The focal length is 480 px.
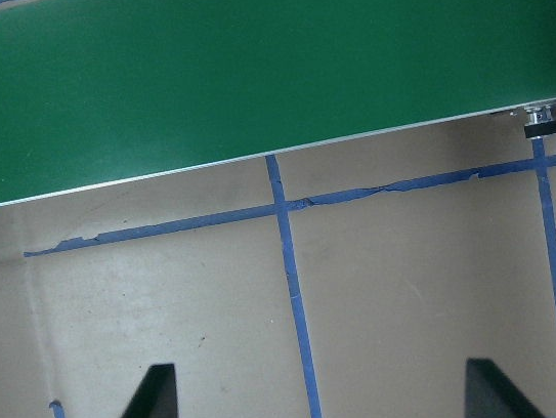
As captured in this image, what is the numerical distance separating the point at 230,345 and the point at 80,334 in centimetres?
14.7

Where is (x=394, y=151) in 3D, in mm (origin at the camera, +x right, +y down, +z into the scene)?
(107, -53, 434)

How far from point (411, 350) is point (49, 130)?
36.9 centimetres

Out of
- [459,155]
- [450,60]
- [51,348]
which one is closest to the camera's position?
[450,60]

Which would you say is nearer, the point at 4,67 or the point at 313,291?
the point at 4,67

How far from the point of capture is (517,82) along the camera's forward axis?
0.351 meters

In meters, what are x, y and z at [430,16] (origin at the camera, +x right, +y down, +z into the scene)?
(0.115, -0.144, 0.354)

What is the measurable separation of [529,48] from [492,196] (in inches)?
5.35

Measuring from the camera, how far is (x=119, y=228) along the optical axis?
1.488ft

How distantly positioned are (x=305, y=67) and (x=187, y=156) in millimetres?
113

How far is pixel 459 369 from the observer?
44.8 cm

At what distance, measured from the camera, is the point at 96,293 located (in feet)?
1.510

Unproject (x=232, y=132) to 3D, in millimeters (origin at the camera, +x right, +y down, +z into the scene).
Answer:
(-35, -59, 365)

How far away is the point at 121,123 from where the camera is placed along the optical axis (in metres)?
0.371

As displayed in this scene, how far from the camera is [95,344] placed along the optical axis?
465 mm

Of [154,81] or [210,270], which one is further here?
[210,270]

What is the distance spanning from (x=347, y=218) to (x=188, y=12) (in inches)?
8.73

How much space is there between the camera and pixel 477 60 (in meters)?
0.353

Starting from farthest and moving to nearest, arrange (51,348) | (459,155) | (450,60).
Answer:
1. (51,348)
2. (459,155)
3. (450,60)

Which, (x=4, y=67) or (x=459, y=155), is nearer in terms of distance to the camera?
(x=4, y=67)

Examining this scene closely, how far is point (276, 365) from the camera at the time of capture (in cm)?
45.7

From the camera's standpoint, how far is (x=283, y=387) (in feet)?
1.505

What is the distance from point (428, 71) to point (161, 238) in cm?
27.7
